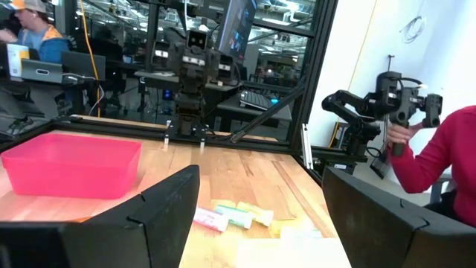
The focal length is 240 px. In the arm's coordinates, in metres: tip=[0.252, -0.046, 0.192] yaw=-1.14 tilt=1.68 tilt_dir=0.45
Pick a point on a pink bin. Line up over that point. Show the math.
Pink bin: pixel (70, 166)
Spot straight below the gripper: below the image
Offset right in the image ≈ -0.253 m
Offset up in the image ≈ 0.249 m
Image right, in the arm's axes = (cos(yaw), sin(yaw)) = (cos(-1.14), sin(-1.14)) = (0.418, -0.909)
Image up, in the arm's axes = (-sin(yaw), cos(yaw)) = (0.909, 0.418)
Move = offset right × image right + offset up × image up = -0.253 × (0.418, -0.909) + 0.249 × (0.909, 0.418) = (0.121, 0.334) m
Goal = tip + move = (0.252, -0.046) + (0.121, 0.334) = (0.373, 0.288) m
Length of the move = √(0.121² + 0.334²) = 0.355 m
Lined up before the move (within 0.02 m)? 0.355 ≥ 0.02, so no
